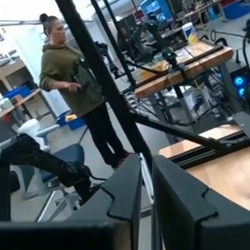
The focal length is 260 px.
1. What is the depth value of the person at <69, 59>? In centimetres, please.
roughly 243.9 centimetres
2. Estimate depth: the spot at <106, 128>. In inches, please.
roughly 104.7 inches
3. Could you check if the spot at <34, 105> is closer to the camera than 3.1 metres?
no
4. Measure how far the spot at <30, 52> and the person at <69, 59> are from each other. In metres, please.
roughly 3.208 metres
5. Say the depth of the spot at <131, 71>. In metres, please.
roughly 2.295 metres
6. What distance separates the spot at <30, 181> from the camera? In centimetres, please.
roughly 217.8 centimetres
